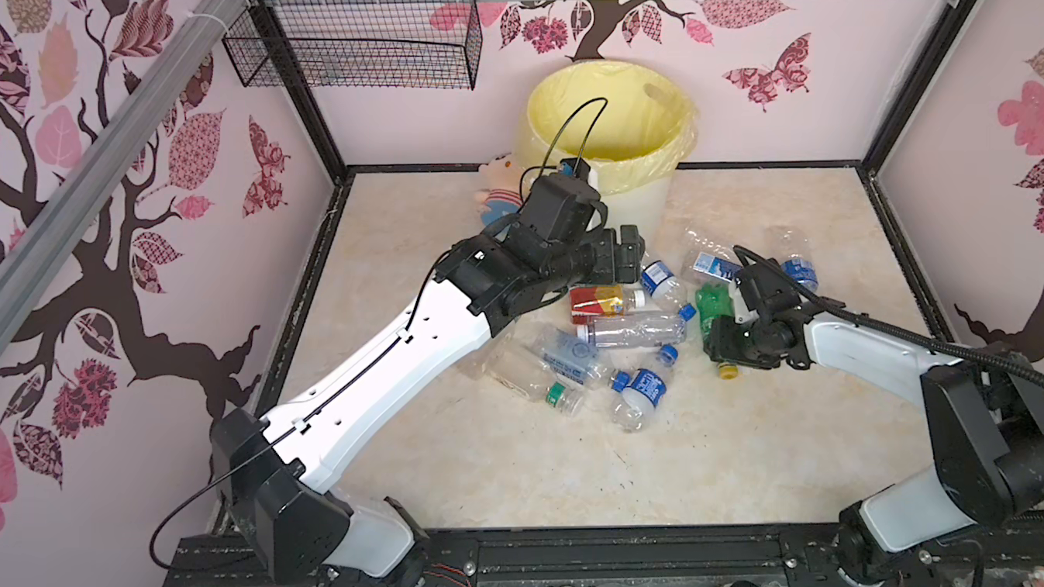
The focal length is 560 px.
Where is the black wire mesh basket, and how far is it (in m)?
(415, 39), 0.810 m
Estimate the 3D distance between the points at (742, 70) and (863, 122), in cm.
34.9
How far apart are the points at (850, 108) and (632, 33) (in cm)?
52.1
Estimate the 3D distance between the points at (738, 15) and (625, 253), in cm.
60.3
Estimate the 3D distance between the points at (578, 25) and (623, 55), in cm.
10.7
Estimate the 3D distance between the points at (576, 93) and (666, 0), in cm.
23.1
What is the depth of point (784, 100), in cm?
117.9
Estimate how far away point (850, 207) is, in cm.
116.8
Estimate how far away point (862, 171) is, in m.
1.262
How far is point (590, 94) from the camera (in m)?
1.018
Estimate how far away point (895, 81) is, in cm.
114.5
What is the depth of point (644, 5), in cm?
100.6
